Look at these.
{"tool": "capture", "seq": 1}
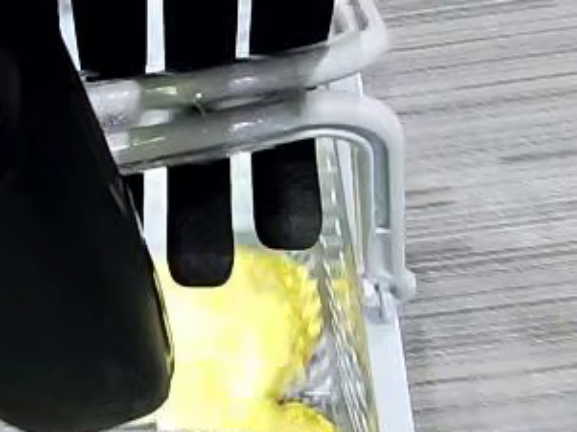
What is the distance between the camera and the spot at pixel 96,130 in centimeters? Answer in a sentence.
The spot at pixel 96,130 is at a depth of 7.0 cm.
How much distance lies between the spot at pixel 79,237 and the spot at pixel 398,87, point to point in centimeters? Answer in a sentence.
Going straight from the spot at pixel 79,237 to the spot at pixel 398,87 covers 68.6 cm.
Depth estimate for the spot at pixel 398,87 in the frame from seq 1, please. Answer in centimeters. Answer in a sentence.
Relative to the camera, the spot at pixel 398,87 in the frame from seq 1 sits at a depth of 71.8 cm.
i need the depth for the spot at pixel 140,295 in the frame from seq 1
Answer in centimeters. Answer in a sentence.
The image puts the spot at pixel 140,295 in the frame from seq 1 at a depth of 8.3 cm.
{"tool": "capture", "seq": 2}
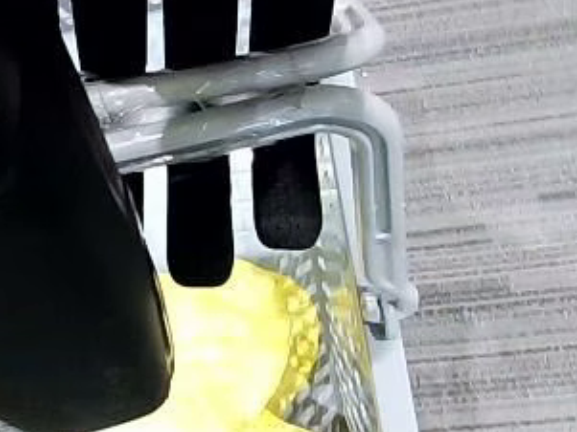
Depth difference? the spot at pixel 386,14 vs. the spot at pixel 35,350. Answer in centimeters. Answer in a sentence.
The range offset of the spot at pixel 386,14 beyond the spot at pixel 35,350 is 71.3 cm.
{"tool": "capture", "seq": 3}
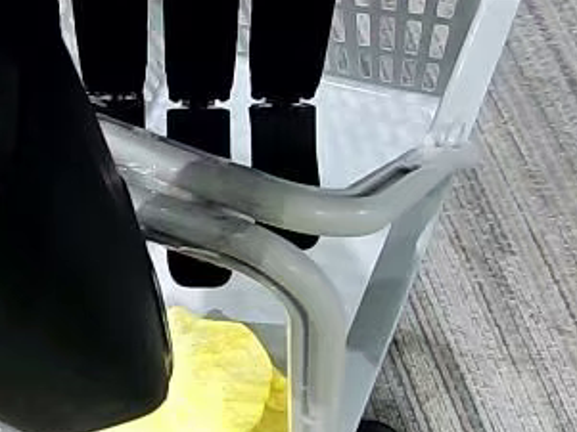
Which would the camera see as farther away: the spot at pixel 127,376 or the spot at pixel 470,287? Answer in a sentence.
Comparing how far the spot at pixel 127,376 and the spot at pixel 470,287 are from the camera, the farther is the spot at pixel 470,287.
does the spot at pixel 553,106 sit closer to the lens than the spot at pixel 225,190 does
no
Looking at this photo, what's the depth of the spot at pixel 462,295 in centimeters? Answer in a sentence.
The camera sees the spot at pixel 462,295 at a depth of 62.3 cm.
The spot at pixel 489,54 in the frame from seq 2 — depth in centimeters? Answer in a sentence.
The range from the camera to the spot at pixel 489,54 in the frame from seq 2 is 75.9 cm.
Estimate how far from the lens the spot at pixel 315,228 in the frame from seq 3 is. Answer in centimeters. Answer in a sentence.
Looking through the camera, the spot at pixel 315,228 in the frame from seq 3 is about 11.5 cm away.
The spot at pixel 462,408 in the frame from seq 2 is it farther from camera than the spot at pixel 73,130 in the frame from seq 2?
yes
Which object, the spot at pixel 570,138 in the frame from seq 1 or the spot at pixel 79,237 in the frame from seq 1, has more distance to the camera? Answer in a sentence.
From the camera's viewpoint, the farther of the spot at pixel 570,138 in the frame from seq 1 and the spot at pixel 79,237 in the frame from seq 1 is the spot at pixel 570,138 in the frame from seq 1.
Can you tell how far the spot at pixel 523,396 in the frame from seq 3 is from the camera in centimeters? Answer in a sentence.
In camera coordinates, the spot at pixel 523,396 in the frame from seq 3 has a depth of 60.4 cm.
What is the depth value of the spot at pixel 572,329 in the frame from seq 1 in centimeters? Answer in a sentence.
The spot at pixel 572,329 in the frame from seq 1 lies at roughly 64.2 cm from the camera.
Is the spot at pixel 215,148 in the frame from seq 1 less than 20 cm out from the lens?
yes
